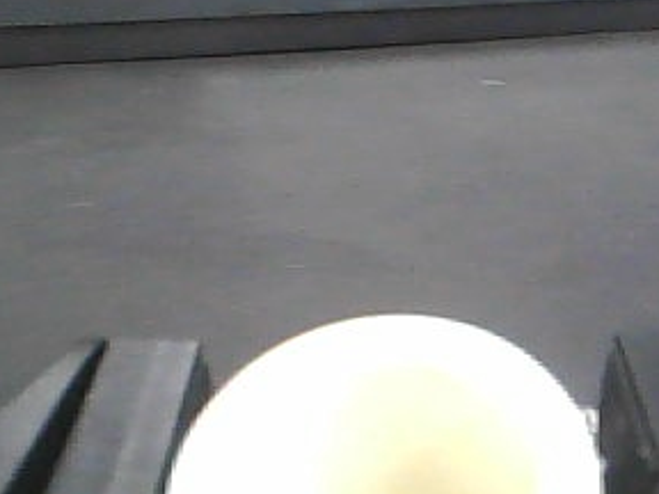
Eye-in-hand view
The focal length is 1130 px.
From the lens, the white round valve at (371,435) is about 5 inches away.
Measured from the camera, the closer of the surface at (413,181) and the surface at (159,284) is the surface at (159,284).
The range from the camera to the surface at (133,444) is 4 inches.
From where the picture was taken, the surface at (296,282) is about 28 inches away.
